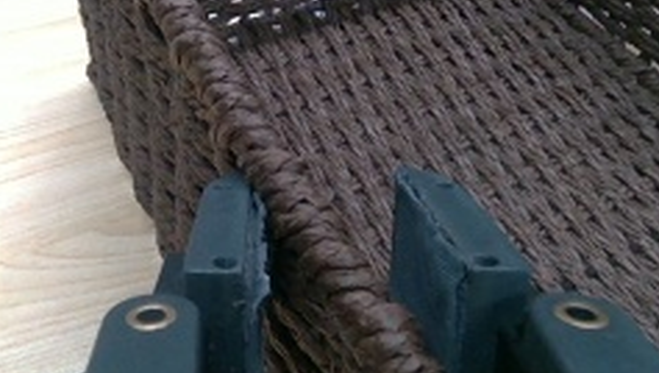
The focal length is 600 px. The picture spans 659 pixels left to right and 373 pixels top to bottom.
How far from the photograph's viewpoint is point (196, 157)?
5.05 inches

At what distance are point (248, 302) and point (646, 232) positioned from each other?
20.1 centimetres

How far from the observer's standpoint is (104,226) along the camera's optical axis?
222 mm

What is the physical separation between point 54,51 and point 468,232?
26.3 cm

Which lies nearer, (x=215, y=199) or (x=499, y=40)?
(x=215, y=199)

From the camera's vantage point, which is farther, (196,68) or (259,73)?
(259,73)

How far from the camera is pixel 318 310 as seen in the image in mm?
81

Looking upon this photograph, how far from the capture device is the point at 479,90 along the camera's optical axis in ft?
0.90

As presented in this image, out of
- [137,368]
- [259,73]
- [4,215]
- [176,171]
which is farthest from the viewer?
[259,73]

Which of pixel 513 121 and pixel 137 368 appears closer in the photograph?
pixel 137 368

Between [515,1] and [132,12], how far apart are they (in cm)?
22.0

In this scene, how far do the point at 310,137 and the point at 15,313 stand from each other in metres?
0.13

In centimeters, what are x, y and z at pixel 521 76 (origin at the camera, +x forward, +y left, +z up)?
(28.2, -8.5, 5.0)

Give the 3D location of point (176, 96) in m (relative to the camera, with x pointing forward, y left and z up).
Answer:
(0.128, 0.033, 0.020)

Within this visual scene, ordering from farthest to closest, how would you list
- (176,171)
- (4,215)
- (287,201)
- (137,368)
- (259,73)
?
(259,73), (4,215), (176,171), (287,201), (137,368)

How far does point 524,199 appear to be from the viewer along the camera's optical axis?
23.8cm

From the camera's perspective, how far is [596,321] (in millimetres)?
71

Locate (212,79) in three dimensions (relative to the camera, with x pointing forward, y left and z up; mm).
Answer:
(99, 20, 18)

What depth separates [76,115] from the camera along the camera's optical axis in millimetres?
257

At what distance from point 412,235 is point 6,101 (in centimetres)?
23.3

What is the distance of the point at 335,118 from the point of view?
255 mm

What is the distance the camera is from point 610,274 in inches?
8.63

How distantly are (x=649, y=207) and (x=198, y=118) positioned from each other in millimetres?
195
